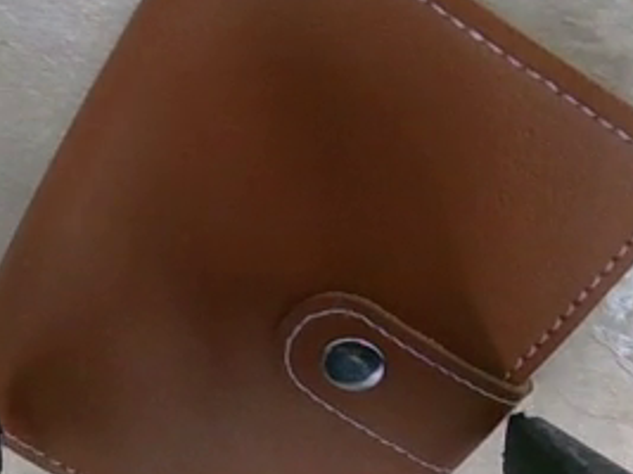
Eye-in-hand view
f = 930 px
**what is distance between the point at x=252, y=105 and the point at x=503, y=143
[centimetres] Answer in JSON.**
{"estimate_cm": 3.5}

**what is distance between the point at x=131, y=36 and the point at x=399, y=228
[centimetres] Answer in JSON.**
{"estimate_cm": 4.7}

**what is distance between the point at x=619, y=332 and the point at x=297, y=247
[centimetres] Answer in JSON.**
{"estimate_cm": 5.8}

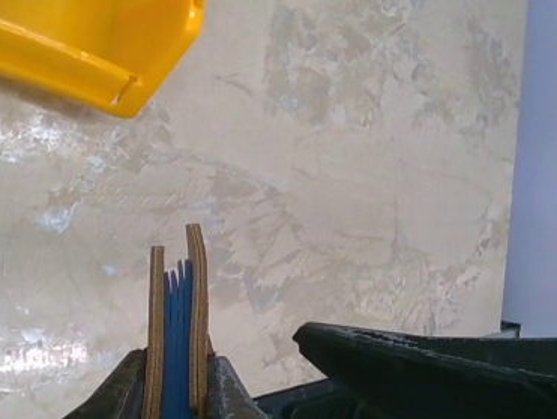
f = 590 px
**what is distance between the point at x=146, y=292 and the point at x=493, y=33
[centimetres] Answer in JSON.**
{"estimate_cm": 48.7}

**what is distance between the point at x=467, y=59 and the point at x=437, y=232
[centimetres] Answer in JSON.**
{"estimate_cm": 17.7}

**what is distance between the point at x=44, y=268 and the point at x=292, y=104
[centimetres] Answer in JSON.**
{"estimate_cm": 22.7}

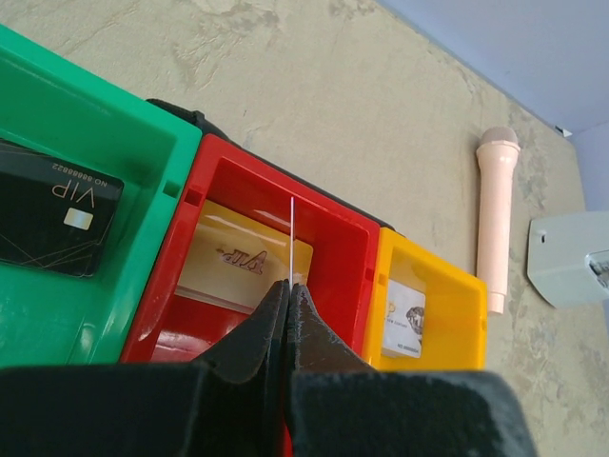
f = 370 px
**what is distance between the point at x=67, y=88 and the point at x=22, y=270
[centimetres] Answer in JSON.**
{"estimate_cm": 9.8}

**what is distance between the point at x=549, y=411 and the point at x=500, y=180
[centimetres] Answer in JSON.**
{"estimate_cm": 29.2}

**what is distance between the point at x=135, y=239 and the point at x=112, y=359
[centimetres] Answer in JSON.**
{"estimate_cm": 4.7}

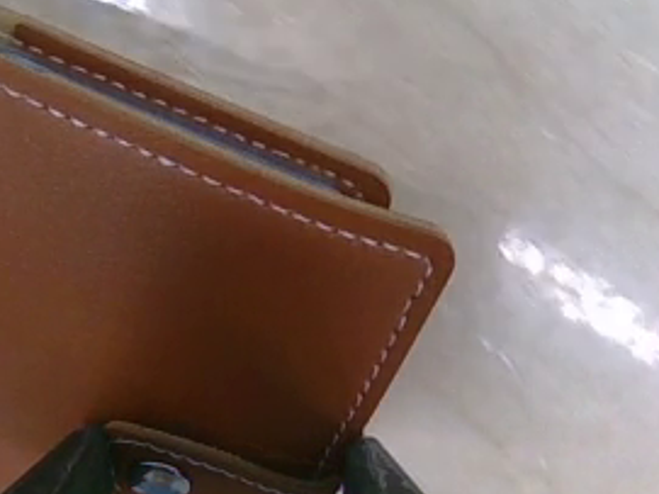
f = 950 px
**what is distance between the point at x=32, y=156 and the point at x=633, y=62
[centimetres] Answer in JSON.**
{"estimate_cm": 7.9}

**what is distance between the point at x=448, y=453 and the point at x=351, y=281
[centimetres] Answer in JSON.**
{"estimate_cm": 5.2}

**what is distance between the point at x=611, y=142 and the point at x=453, y=448
[centimetres] Answer in JSON.**
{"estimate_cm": 5.7}

